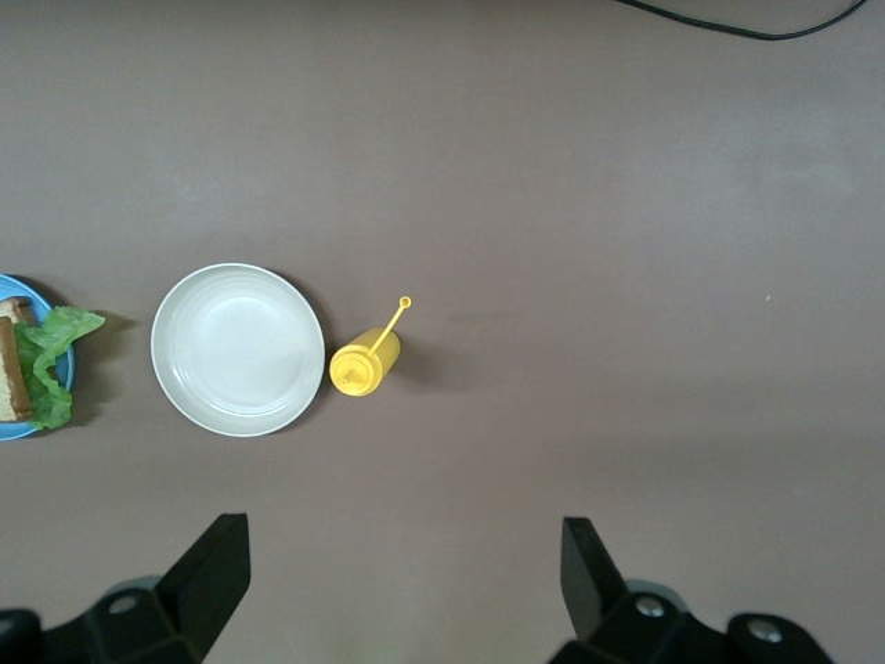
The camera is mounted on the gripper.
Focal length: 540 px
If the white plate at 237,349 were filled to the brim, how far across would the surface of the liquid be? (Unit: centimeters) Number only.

18.5

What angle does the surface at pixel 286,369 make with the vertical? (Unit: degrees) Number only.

85

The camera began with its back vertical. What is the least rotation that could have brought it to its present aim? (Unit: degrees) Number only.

82

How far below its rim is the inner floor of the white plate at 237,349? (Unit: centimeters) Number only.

1.8

